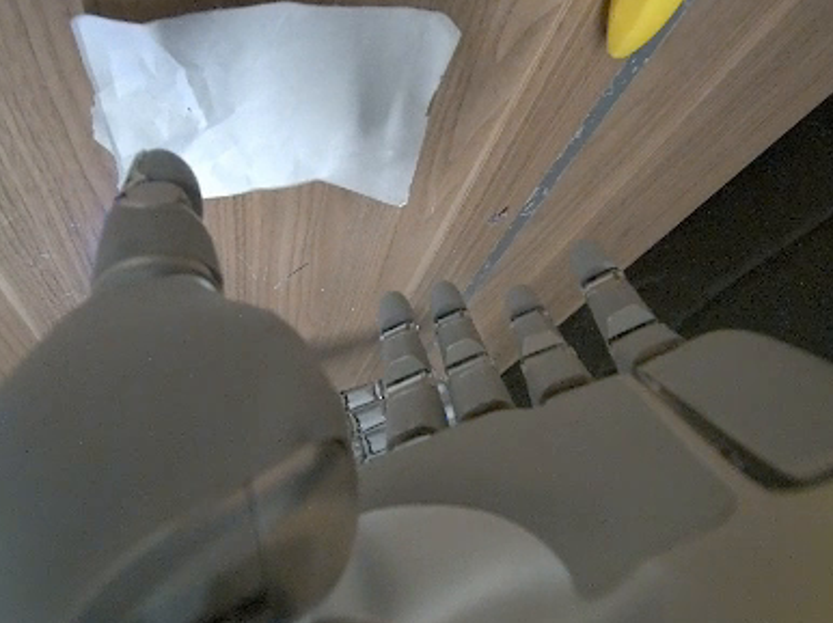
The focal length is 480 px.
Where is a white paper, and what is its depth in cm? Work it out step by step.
Location: (281, 89)
Edges: (97, 93), (426, 108)
Span in pixels = √((426 − 97)² + (108 − 93)²) = 329 px
Physical span ≈ 14.9 cm
Depth = focal length × physical span ÷ span in pixels = 480 × 14.9 ÷ 329 = 21.7 cm
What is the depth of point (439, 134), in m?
0.291
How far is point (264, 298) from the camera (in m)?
0.386
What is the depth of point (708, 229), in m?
0.559
